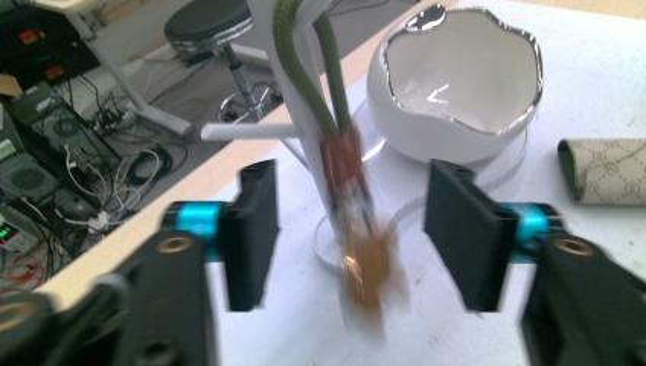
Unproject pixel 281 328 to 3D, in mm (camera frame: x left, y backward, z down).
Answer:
(30, -245, 109)

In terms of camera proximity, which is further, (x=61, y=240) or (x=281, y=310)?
(x=61, y=240)

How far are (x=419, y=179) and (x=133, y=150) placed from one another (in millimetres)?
1591

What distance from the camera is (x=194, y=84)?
180.8 cm

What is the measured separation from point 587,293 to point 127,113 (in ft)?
6.492

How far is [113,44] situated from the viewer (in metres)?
1.507

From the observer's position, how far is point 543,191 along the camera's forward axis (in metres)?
0.274

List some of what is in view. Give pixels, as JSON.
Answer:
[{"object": "blurred tag", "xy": [366, 267]}, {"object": "cord", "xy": [305, 84]}]

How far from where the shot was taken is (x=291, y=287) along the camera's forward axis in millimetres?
264

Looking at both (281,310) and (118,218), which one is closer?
(281,310)

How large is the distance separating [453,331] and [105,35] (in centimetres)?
181.6

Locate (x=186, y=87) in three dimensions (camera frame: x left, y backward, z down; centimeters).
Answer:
(73.9, -179.9, -51.8)

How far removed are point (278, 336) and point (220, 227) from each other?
19.3cm

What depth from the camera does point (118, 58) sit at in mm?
1539

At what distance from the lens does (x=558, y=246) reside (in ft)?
0.229

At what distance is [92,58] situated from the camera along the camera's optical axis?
2133mm

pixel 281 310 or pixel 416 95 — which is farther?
pixel 416 95

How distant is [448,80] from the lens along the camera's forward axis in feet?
0.980
